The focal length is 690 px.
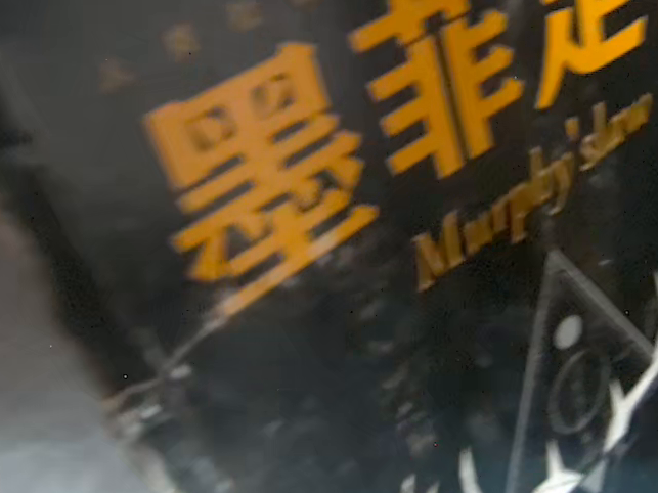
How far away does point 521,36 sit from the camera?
103 mm

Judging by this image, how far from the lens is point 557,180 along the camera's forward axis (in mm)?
117

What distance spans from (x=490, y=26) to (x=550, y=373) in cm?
6.5

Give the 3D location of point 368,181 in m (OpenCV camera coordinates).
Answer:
(0.006, -0.009, 0.097)

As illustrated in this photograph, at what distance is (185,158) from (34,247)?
0.02 metres

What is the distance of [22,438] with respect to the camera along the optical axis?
3.82 inches

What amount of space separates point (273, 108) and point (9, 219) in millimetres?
32

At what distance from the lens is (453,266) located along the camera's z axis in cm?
11.0

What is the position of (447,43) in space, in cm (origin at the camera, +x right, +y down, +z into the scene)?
(1.7, -2.7, 9.6)

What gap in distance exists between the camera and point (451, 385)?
0.385ft

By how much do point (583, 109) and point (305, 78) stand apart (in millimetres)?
54

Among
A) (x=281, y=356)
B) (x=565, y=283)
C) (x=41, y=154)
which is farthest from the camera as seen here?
(x=565, y=283)

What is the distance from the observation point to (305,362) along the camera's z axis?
0.10 metres

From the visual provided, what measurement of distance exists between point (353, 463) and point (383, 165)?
0.148 ft

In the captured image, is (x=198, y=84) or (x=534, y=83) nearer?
(x=198, y=84)

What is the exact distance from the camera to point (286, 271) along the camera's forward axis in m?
0.09

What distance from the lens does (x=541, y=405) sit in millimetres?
132

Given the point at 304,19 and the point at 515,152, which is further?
the point at 515,152

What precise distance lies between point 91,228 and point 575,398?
10.0cm

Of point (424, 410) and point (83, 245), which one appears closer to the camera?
point (83, 245)

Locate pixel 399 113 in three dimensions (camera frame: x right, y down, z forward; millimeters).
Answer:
(10, -18, 96)

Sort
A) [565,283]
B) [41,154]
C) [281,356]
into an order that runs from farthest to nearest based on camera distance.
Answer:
[565,283] > [281,356] > [41,154]

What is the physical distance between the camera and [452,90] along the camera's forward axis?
0.10 m
